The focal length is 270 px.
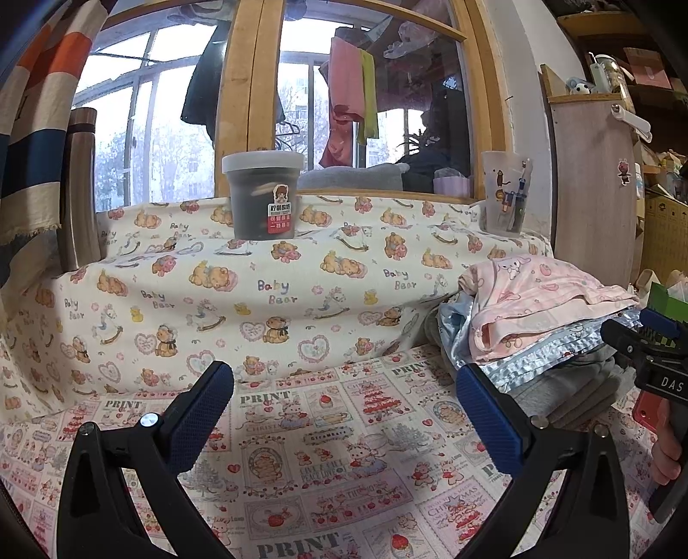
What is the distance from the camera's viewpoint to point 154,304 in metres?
0.230

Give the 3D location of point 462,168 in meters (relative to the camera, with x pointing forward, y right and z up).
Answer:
(0.624, 0.330, 0.328)

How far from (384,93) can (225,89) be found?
1214 millimetres

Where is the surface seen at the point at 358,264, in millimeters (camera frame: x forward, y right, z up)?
(279, 16, 24)

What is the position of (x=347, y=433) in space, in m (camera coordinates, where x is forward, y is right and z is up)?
(0.209, 0.004, -0.130)

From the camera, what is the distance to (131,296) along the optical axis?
0.218 metres

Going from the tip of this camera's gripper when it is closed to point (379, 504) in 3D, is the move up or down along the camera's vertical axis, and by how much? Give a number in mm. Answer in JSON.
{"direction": "down", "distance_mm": 118}

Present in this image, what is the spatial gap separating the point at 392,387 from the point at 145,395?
288 millimetres

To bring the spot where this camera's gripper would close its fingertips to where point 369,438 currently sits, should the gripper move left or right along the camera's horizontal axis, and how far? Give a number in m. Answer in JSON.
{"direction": "right", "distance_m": 0.023}

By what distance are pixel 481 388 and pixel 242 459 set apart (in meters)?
0.192

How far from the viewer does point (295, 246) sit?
0.274m

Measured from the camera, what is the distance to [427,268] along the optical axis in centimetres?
31.0

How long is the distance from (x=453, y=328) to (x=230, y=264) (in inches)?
9.43

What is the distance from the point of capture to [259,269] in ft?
0.813

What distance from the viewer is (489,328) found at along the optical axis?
217 millimetres

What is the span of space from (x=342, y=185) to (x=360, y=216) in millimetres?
210

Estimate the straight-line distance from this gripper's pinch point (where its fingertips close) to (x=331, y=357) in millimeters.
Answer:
181

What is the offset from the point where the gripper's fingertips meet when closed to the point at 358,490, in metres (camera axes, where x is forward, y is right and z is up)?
(0.020, 0.012, -0.114)

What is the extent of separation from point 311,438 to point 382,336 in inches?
6.28

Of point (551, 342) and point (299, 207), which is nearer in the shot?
point (551, 342)

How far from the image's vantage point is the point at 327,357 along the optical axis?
0.993 feet

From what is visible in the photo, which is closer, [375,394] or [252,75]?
[375,394]

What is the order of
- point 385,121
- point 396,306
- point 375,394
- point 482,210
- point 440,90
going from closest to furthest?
point 375,394 < point 396,306 < point 482,210 < point 440,90 < point 385,121

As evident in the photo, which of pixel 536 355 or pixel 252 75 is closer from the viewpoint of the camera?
pixel 536 355

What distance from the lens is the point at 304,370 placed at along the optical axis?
29.5 centimetres

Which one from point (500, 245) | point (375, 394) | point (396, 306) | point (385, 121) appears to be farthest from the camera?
point (385, 121)

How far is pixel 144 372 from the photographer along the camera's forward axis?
23.1cm
